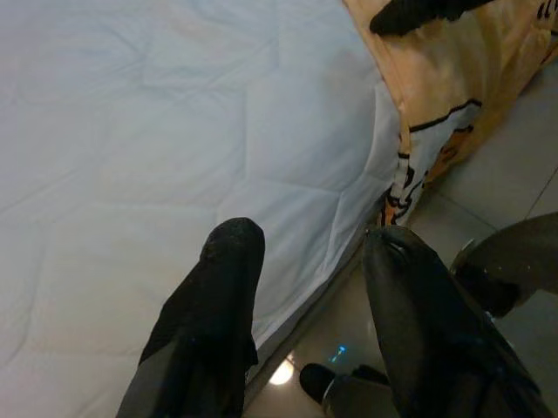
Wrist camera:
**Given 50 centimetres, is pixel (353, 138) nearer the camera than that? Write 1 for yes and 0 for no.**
1

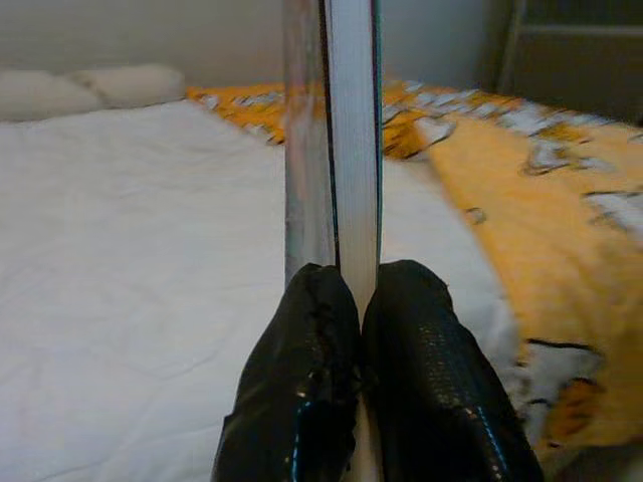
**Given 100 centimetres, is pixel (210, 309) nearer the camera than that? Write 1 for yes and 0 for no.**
1

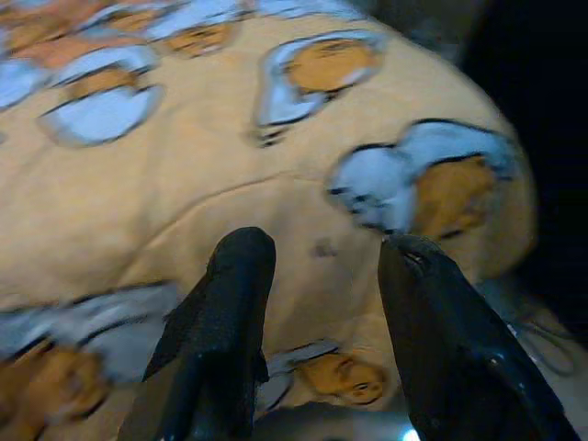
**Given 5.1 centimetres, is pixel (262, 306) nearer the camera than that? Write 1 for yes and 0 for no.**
0

